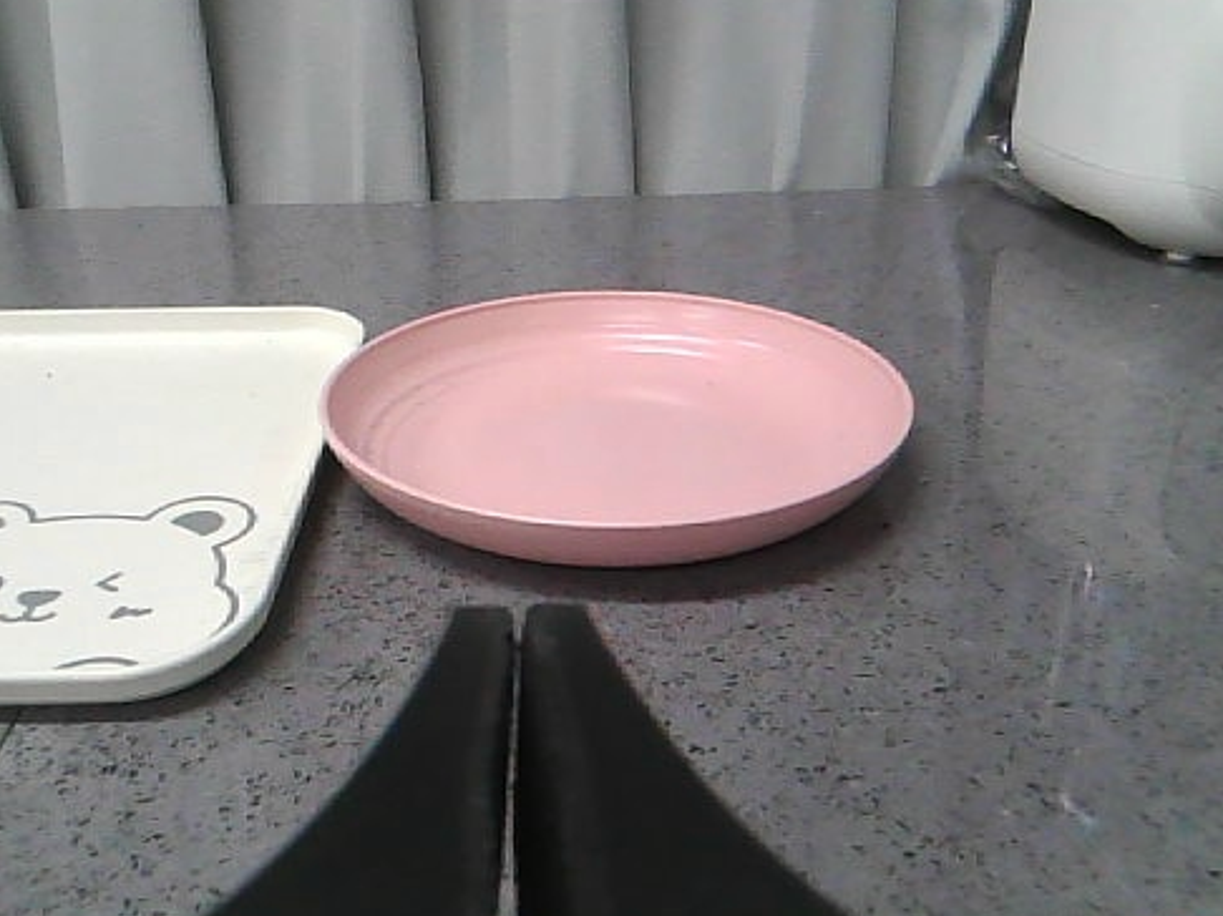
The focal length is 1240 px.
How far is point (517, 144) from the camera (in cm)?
78.0
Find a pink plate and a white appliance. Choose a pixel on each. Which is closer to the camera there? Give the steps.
Pink plate: pixel (575, 426), depth ~ 44.8 cm
White appliance: pixel (1171, 74), depth ~ 57.4 cm
Comparison: 44.8 < 57.4
Answer: pink plate
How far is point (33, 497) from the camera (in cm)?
41.2
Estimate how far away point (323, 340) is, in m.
0.532
